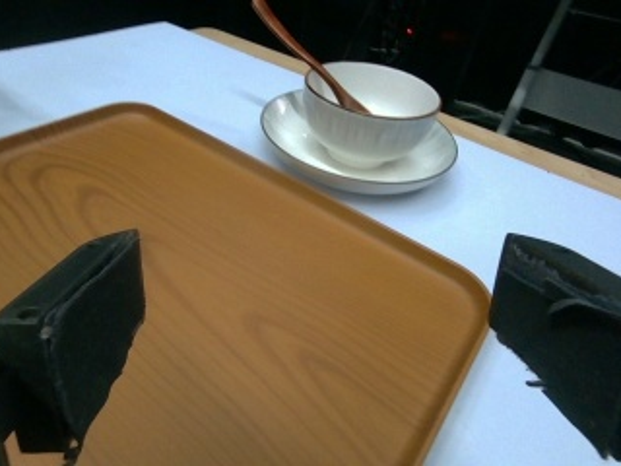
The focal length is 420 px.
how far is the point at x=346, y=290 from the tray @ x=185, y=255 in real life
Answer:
108 millimetres
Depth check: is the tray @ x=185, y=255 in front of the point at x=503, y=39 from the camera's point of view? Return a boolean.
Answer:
true
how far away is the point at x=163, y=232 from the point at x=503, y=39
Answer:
2082 millimetres
